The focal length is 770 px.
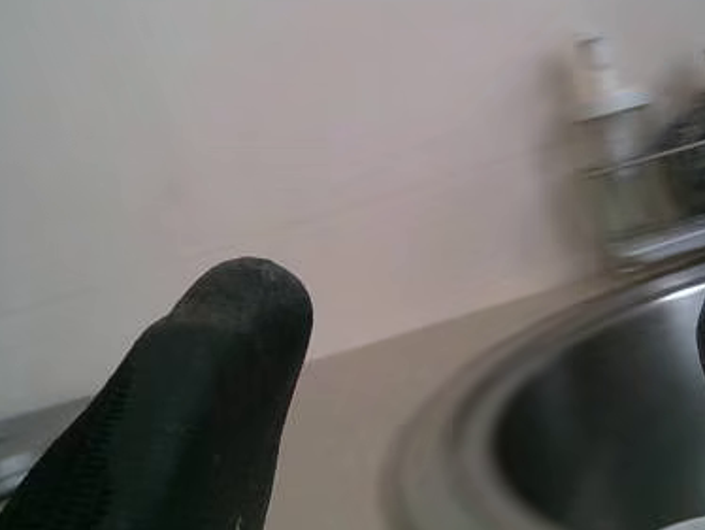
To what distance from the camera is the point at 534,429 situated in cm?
41.7

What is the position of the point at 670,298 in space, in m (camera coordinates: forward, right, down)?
(0.493, 0.210, 0.023)

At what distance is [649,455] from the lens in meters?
0.456

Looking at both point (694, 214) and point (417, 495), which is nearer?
point (417, 495)

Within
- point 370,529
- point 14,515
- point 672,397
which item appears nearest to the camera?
point 14,515

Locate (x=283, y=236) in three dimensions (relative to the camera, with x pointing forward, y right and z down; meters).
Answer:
(0.639, -0.054, -0.024)

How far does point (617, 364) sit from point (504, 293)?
0.157 metres

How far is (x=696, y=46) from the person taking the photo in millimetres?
564

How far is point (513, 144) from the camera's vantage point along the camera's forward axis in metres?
0.598

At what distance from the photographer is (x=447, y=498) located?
0.310m

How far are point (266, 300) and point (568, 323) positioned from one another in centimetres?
43.3

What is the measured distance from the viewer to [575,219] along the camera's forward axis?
59.7cm

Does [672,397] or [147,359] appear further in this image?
[672,397]

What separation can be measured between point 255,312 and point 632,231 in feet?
1.668

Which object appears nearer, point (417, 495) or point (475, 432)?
point (417, 495)

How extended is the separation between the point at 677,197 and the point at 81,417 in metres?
0.541

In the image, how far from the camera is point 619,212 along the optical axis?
1.807 feet

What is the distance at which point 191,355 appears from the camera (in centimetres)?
7.6

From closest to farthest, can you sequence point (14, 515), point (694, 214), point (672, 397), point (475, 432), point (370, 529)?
point (14, 515) → point (370, 529) → point (475, 432) → point (672, 397) → point (694, 214)

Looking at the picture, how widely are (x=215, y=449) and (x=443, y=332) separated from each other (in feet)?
1.729

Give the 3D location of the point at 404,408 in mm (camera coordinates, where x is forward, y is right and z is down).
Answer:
(444, 30, 81)

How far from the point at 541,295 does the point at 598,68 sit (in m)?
0.180

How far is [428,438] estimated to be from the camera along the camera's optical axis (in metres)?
0.385
